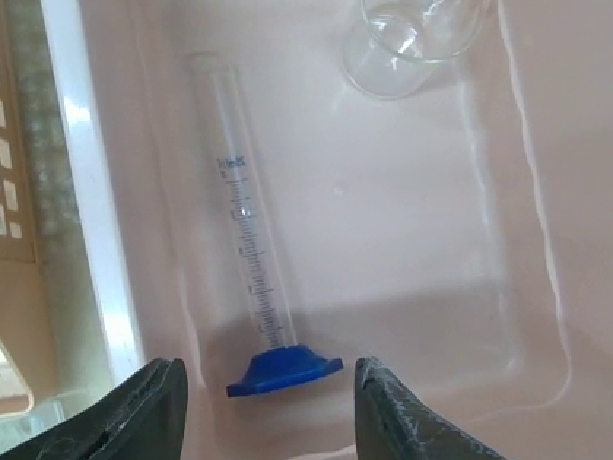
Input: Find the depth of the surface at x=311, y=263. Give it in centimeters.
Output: 33.5 cm.
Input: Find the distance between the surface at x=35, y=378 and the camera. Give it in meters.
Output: 0.284 m.
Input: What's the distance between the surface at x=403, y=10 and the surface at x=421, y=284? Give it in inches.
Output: 5.9 in.
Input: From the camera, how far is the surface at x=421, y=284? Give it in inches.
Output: 13.4 in.
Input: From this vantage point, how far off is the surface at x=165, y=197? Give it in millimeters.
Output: 323 mm.
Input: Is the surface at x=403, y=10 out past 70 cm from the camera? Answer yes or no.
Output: No.
